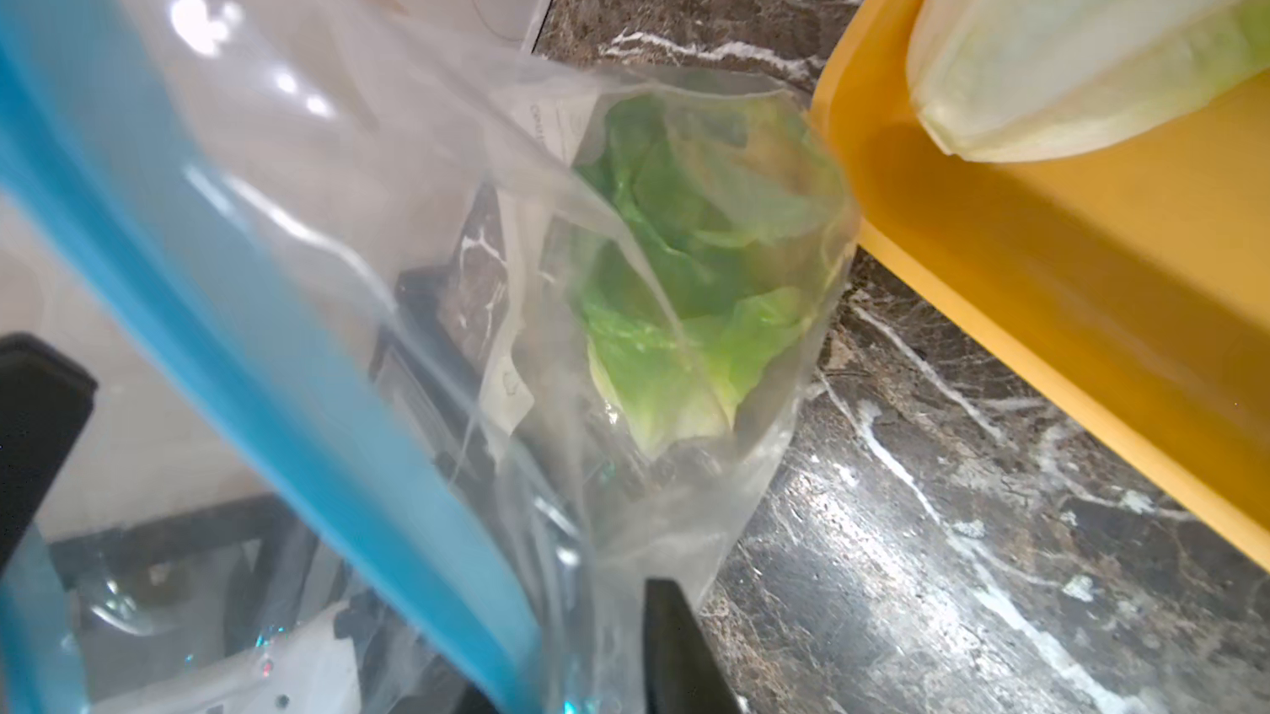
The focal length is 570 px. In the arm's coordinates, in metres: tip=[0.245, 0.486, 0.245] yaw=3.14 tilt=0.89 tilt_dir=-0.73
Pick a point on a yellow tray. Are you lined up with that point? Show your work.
Yellow tray: at (1177, 272)
Going straight down, the gripper lands at: (930, 442)
Error right in the image ≈ 0.084 m
Error up in the image ≈ 0.068 m
Image right, in the arm's axes = (cos(yaw), sin(yaw)) = (cos(3.14), sin(3.14)) = (-1.000, 0.002)
Image up, in the arm's axes = (-sin(yaw), cos(yaw)) = (-0.002, -1.000)
Move = error right · image right + error up · image up = 0.084 · (-1.000, 0.002) + 0.068 · (-0.002, -1.000) = (-0.084, -0.068) m
New position = tip + move = (0.245, 0.486) + (-0.084, -0.068) = (0.161, 0.418) m
Distance to move = √((-0.084)² + (-0.068)²) = 0.108 m
Lined up (within 0.02 m)? 0.108 ≥ 0.02, so no
